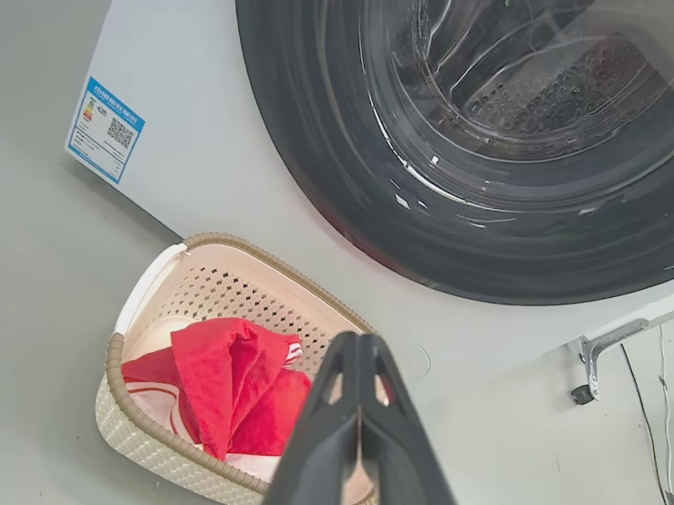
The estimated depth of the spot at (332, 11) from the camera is 35.3 centimetres.
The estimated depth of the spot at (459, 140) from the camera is 42.9 centimetres.
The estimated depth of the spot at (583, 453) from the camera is 97.0 centimetres.
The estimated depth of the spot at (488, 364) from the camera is 54.5 centimetres.
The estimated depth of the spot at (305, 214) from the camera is 48.4 centimetres.
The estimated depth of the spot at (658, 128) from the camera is 35.9 centimetres.
